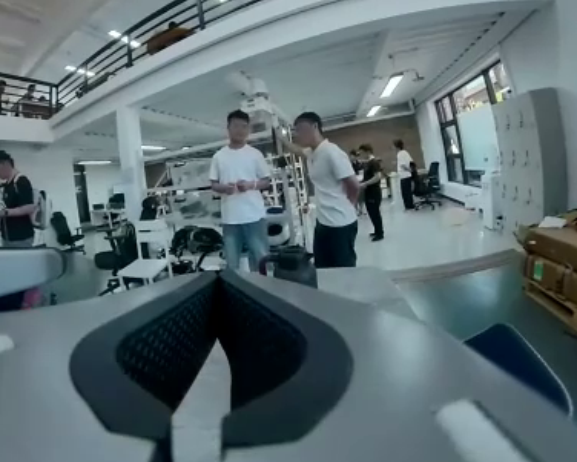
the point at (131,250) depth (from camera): 2.17 m
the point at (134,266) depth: 2.01 m
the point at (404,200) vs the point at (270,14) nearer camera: The point at (270,14)
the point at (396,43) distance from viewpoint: 2.42 m
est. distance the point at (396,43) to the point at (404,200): 3.64 m
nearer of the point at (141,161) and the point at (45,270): The point at (45,270)
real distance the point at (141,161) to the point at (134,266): 1.51 m
